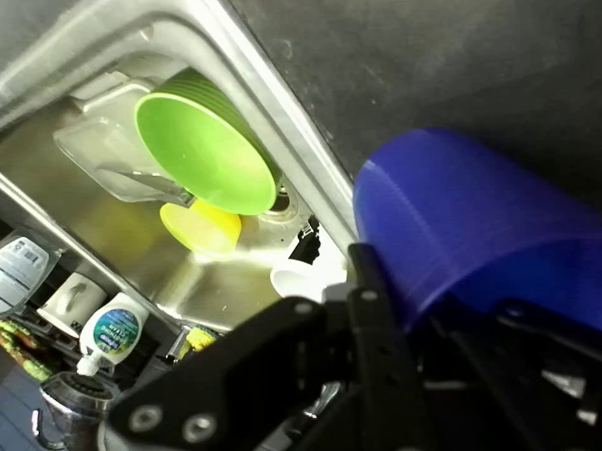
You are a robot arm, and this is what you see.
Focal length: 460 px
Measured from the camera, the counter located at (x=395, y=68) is 19 centimeters away.
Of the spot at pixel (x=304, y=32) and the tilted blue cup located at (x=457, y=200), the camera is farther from the spot at pixel (x=304, y=32).
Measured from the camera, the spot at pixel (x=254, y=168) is 40 centimeters away.
